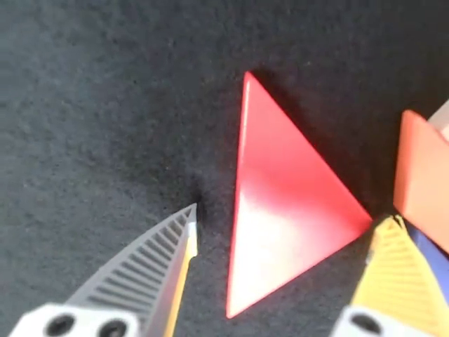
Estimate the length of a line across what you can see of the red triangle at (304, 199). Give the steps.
True span ≈ 4.3 cm
Edges: (235, 194), (360, 204)
Apparent span = √((360 − 235)² + (204 − 194)²) = 125 px
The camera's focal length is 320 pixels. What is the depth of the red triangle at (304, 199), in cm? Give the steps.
Depth = focal length × true span / apparent span = 320 × 4.3 / 125 = 11.0 cm
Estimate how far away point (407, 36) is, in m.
0.091
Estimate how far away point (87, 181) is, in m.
0.106
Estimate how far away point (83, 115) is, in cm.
9.8
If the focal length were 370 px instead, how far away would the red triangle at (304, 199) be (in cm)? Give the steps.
Depth = focal length × true span / apparent span = 370 × 4.3 / 125 = 12.7 cm
